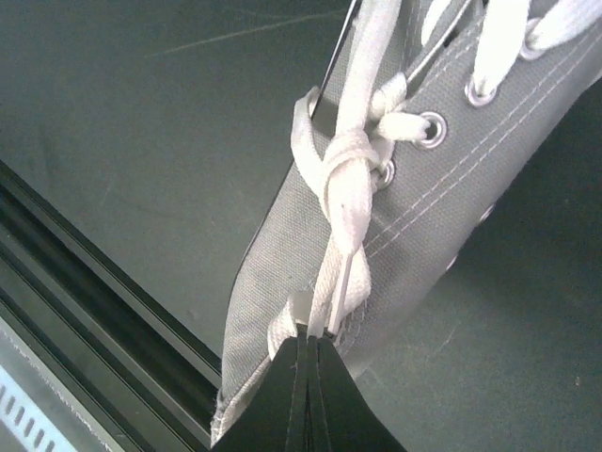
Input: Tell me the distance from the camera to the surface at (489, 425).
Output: Roughly 15.4 centimetres.
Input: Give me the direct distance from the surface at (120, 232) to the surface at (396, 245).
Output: Roughly 17.2 centimetres.
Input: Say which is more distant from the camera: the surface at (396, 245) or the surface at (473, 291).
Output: The surface at (473, 291).
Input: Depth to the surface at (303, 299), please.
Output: Roughly 10.5 centimetres.
